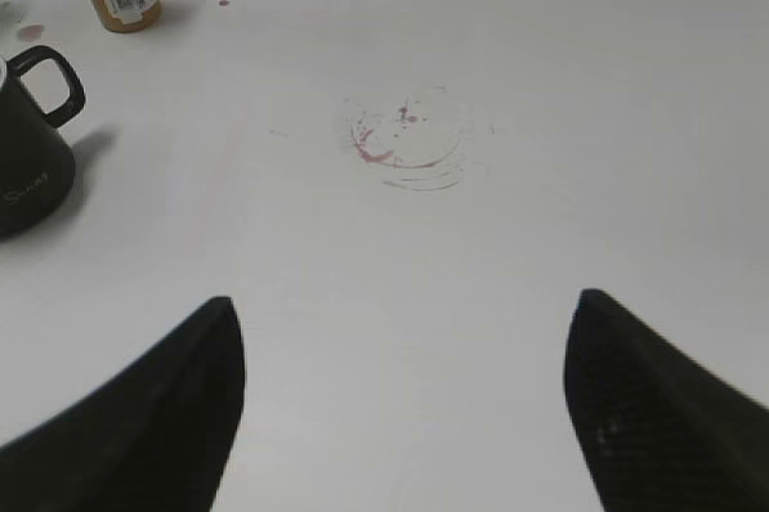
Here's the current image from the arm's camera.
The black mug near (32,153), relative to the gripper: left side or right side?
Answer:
left
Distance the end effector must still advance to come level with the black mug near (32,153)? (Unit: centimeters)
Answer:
26.7 cm
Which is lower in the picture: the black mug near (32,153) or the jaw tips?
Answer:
the jaw tips
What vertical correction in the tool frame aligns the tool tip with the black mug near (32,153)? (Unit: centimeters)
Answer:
down by 5.2 cm
